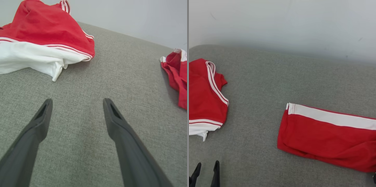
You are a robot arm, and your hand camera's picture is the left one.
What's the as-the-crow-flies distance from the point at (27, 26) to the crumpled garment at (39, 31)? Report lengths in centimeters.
~2.2 centimeters

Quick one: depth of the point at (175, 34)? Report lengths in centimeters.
~55.3 centimeters

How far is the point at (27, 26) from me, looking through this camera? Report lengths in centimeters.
~17.8 centimeters

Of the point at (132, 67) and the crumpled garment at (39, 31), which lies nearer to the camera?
the crumpled garment at (39, 31)

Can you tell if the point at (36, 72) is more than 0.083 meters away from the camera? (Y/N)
Y

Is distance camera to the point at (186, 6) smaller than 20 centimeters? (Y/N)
N

